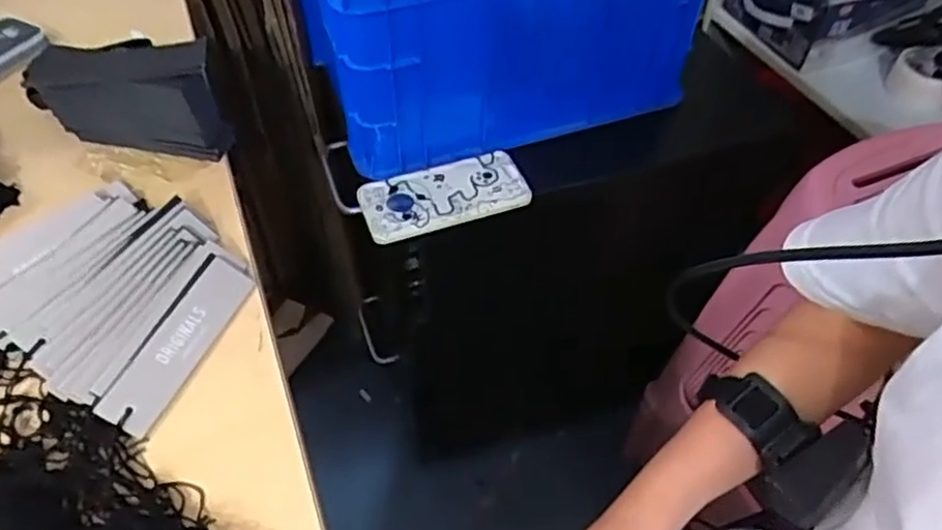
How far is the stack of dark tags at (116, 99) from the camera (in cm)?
53.8
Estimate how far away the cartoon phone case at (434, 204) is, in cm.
68.2
